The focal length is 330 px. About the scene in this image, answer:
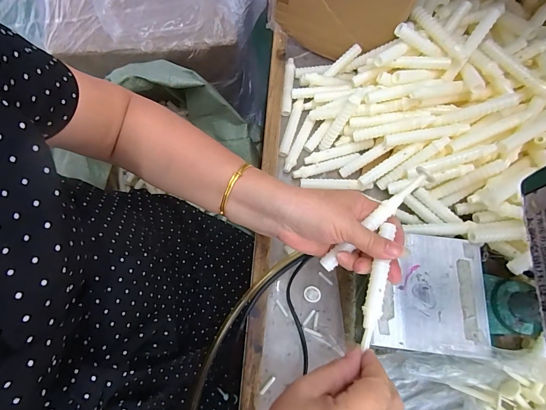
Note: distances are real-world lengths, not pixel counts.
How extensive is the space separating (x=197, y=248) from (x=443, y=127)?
1.139ft

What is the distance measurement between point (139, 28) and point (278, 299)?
721 mm

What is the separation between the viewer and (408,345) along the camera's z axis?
34.3 centimetres

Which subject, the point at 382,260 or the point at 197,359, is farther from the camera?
the point at 197,359

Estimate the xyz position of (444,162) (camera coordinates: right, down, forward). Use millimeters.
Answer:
(198, -50, 395)

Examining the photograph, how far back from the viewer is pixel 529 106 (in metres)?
0.396

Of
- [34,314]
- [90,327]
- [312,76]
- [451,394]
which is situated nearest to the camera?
[34,314]

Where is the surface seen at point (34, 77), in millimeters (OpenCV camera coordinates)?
(-167, -89, 215)

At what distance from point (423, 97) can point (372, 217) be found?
0.605ft

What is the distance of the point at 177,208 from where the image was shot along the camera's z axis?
1.573 feet

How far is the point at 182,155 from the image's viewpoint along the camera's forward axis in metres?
0.311

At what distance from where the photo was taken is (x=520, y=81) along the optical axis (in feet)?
1.307

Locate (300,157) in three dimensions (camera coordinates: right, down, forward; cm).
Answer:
(3.7, -6.6, 45.1)

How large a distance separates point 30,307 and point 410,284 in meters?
0.339

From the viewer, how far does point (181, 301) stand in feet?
1.289

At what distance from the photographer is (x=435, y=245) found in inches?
14.79

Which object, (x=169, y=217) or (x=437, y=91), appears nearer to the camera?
(x=437, y=91)

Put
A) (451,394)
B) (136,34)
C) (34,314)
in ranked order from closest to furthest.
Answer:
(34,314)
(451,394)
(136,34)

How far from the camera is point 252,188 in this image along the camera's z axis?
300 mm

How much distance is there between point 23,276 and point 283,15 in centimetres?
45.0

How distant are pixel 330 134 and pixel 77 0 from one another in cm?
79.4

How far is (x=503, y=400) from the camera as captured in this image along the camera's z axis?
35.7cm

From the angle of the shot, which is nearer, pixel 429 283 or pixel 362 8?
pixel 429 283
